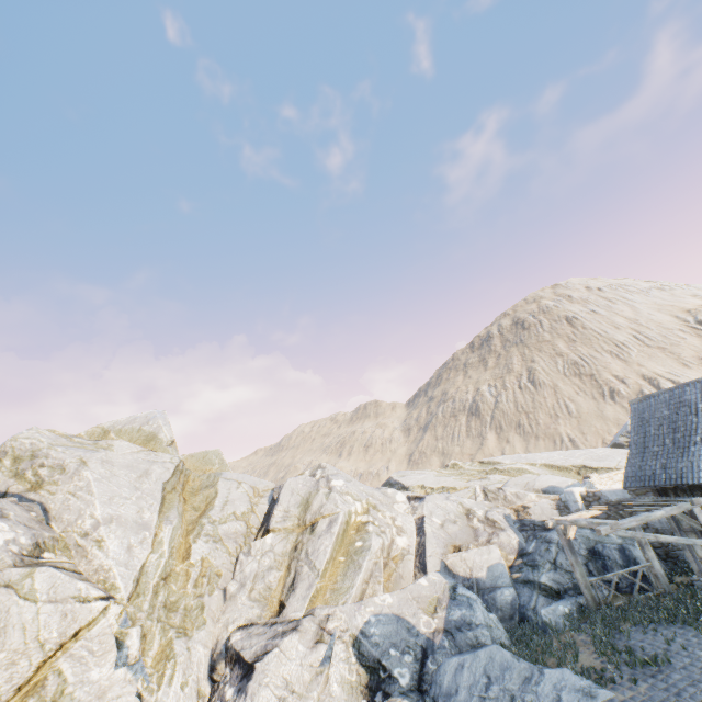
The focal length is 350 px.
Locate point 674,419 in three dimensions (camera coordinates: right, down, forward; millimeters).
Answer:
(11899, 2525, 12930)

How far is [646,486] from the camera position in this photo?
12500 millimetres

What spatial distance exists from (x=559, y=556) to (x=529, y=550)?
133 cm

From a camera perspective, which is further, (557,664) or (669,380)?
(669,380)

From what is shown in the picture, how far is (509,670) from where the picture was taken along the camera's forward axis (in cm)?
912

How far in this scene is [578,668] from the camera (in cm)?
938

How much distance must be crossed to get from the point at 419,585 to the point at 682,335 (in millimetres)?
79033

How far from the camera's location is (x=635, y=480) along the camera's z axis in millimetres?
12930

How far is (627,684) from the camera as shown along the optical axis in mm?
8320

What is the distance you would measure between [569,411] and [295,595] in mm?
62961

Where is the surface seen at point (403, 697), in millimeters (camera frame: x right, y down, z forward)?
(1372, 9112, 9242)

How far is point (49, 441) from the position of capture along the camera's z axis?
15.8 meters

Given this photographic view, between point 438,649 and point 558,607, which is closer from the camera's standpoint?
point 438,649

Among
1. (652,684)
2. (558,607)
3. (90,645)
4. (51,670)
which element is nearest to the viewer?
(652,684)

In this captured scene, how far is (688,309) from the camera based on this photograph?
71188 mm

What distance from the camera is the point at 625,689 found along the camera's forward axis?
8195 mm

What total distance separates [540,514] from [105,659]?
19.5 metres

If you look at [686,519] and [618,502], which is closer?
[686,519]

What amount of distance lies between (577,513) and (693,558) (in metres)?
3.47

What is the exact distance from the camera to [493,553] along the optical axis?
15.1 metres

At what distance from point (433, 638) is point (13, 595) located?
1250cm

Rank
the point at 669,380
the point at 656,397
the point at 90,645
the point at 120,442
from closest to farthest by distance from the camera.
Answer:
the point at 90,645
the point at 656,397
the point at 120,442
the point at 669,380

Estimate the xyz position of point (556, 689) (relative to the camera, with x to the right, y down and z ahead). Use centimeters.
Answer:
(494, 813, 844)
